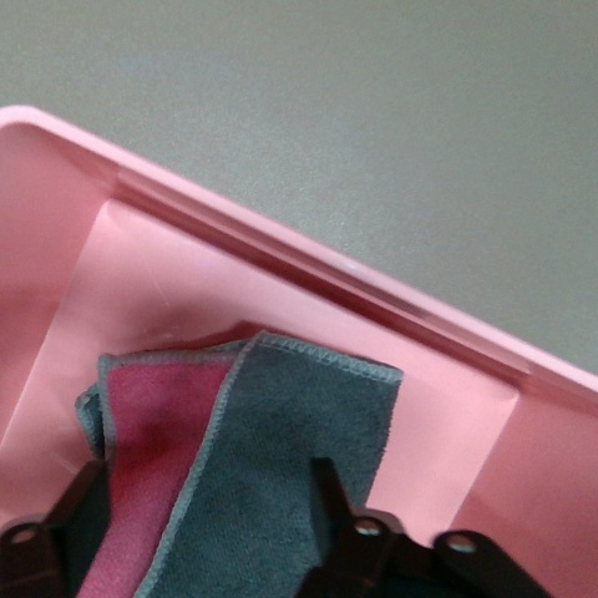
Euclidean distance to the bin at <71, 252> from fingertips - 11 centimetres
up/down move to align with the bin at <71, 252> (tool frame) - up by 8 centimetres
